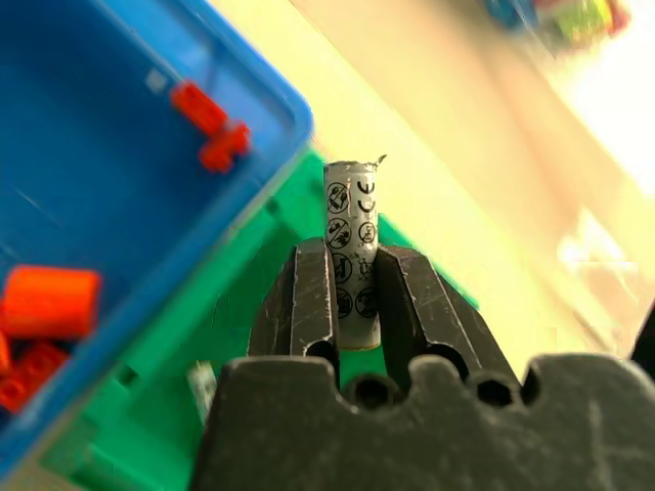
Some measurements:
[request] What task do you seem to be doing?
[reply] sorting small items into bins
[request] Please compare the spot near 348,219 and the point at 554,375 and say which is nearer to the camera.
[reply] point at 554,375
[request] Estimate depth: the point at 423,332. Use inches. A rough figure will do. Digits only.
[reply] 3
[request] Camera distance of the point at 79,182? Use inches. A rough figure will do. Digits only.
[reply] 8
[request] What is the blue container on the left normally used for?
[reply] holding or storing small items
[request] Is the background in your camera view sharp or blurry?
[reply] The background is blurry, while the things near the gripper are sharper.
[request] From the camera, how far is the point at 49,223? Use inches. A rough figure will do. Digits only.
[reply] 8
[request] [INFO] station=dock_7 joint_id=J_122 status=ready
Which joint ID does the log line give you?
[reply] The joint ID in the log line is J_122.
